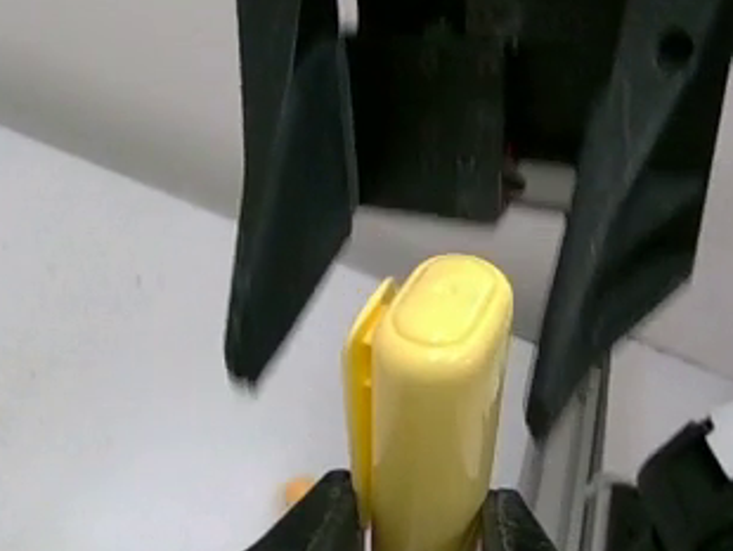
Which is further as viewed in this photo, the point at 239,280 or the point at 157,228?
the point at 157,228

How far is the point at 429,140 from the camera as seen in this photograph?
24.1cm

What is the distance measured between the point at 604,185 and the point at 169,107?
744 millimetres

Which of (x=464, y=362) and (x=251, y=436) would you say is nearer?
(x=464, y=362)

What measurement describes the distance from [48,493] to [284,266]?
0.43 meters

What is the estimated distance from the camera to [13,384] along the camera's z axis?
63.9 cm

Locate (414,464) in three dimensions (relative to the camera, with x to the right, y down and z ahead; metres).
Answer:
(0.006, 0.024, 0.119)

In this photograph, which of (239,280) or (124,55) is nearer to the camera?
(239,280)

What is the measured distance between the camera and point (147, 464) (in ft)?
2.01

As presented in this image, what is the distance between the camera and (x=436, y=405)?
11.1cm

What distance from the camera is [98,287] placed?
73.8 cm

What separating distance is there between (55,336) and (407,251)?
1.079 feet

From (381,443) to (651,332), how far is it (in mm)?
774

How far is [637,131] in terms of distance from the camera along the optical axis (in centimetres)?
18.1

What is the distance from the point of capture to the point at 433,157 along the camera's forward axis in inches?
9.58

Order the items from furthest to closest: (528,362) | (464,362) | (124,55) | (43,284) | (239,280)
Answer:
1. (124,55)
2. (528,362)
3. (43,284)
4. (239,280)
5. (464,362)

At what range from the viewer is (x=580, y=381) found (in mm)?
181

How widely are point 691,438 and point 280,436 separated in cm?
28.5

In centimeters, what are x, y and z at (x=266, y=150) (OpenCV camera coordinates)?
(-2.1, -2.6, 20.2)

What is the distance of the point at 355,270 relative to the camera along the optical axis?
850 mm

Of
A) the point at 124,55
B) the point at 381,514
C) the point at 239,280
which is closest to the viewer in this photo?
the point at 381,514

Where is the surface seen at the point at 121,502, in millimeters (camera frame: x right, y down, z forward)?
(-153, 143, 585)

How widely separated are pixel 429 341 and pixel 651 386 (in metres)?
0.75
